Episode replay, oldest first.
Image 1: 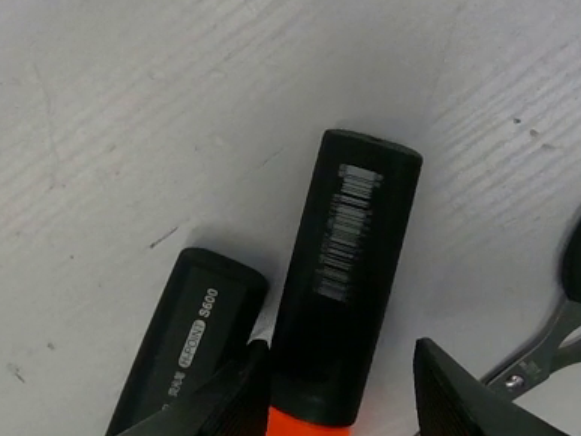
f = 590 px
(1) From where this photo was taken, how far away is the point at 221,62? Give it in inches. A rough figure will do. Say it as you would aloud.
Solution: six inches
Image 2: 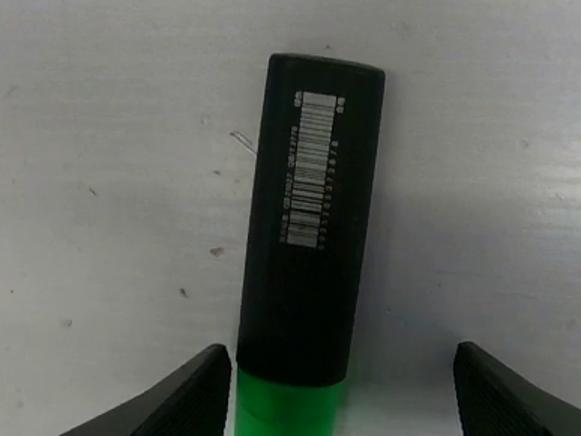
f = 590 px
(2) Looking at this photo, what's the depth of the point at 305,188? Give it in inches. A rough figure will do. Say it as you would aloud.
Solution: five inches
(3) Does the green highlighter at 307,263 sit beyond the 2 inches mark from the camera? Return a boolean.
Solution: true
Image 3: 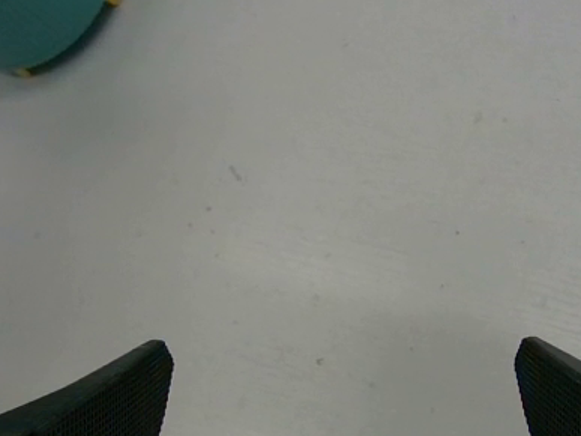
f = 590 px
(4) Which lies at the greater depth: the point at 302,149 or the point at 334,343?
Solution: the point at 302,149
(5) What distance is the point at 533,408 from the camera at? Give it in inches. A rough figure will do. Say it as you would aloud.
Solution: five inches
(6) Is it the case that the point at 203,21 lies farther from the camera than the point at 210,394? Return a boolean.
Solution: true
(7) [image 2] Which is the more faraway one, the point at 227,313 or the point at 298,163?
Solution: the point at 227,313
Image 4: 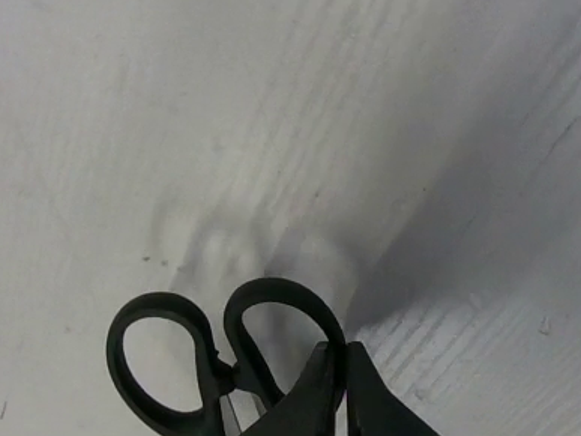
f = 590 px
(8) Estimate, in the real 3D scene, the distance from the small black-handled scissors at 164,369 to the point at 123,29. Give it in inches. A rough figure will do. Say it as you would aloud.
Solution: four inches
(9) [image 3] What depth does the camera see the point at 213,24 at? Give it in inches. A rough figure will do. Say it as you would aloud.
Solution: seventeen inches
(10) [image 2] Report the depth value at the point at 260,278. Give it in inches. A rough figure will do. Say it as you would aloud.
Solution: five inches
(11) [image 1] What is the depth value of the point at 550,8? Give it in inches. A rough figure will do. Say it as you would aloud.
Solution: five inches
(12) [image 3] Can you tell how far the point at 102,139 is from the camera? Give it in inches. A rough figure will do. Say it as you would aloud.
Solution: seventeen inches
